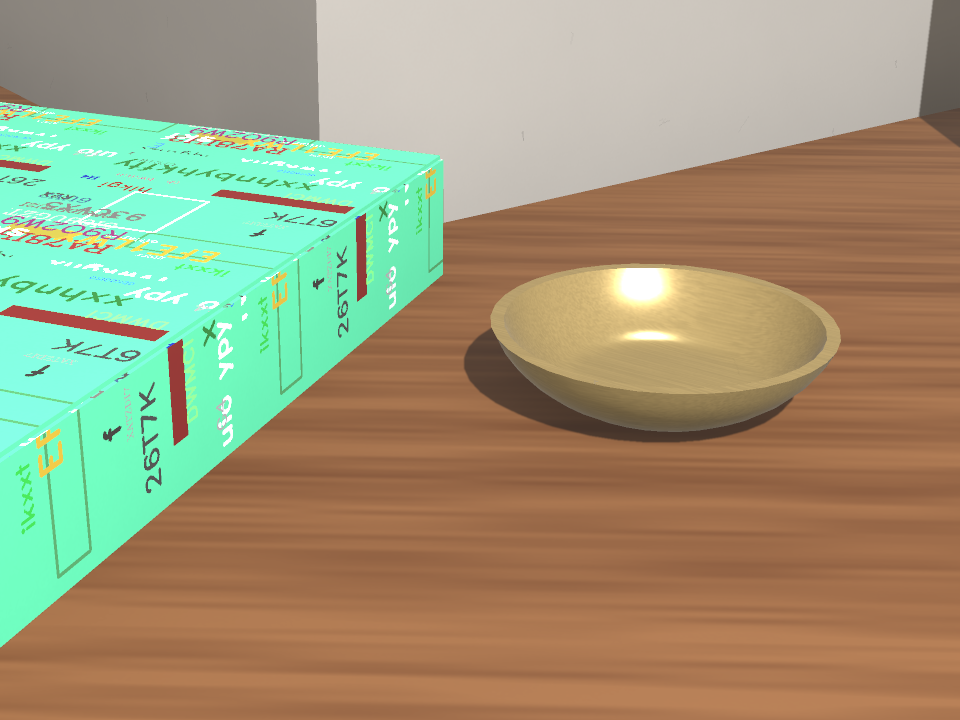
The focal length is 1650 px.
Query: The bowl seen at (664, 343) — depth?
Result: Looks like 39.4 cm.
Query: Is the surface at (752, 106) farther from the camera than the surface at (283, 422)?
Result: yes
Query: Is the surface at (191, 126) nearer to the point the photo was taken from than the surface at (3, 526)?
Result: no
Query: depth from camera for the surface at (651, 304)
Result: Roughly 40.0 cm.
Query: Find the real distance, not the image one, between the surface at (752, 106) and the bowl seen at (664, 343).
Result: Roughly 18.7 cm.
